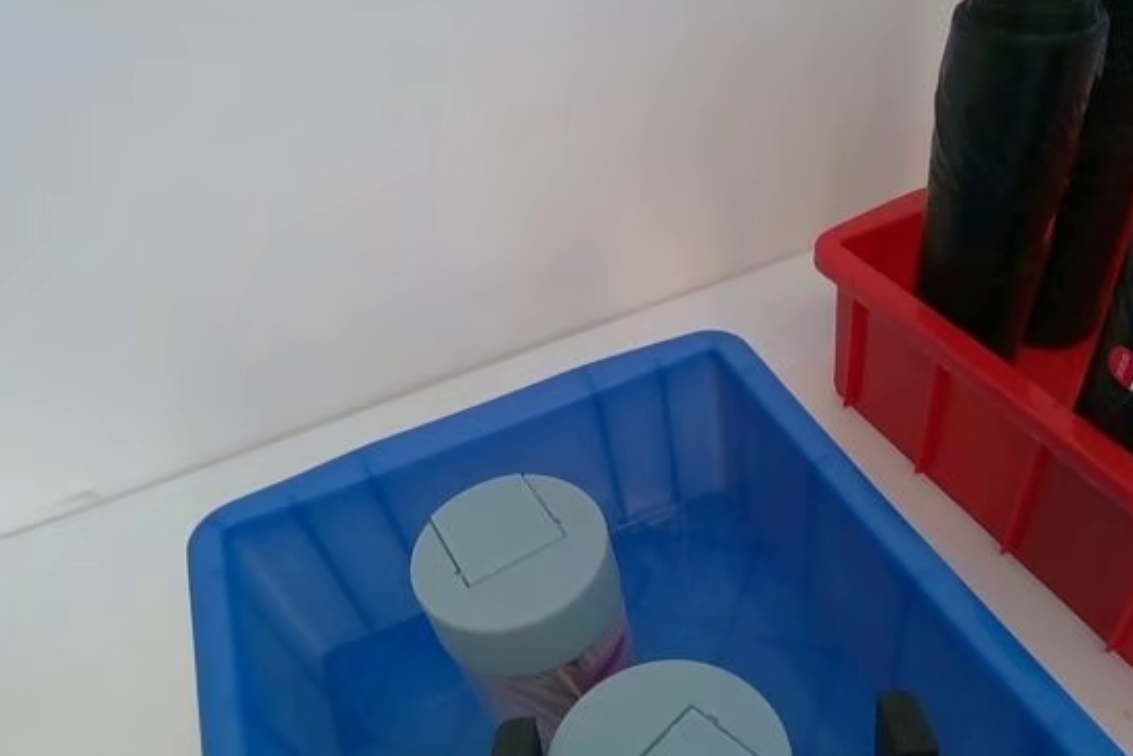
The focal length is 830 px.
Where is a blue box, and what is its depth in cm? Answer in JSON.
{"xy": [769, 566], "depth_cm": 28.5}
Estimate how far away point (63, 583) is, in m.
0.311
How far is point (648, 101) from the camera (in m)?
0.344
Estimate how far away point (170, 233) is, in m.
0.291
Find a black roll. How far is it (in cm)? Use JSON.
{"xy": [1027, 38], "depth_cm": 21.8}
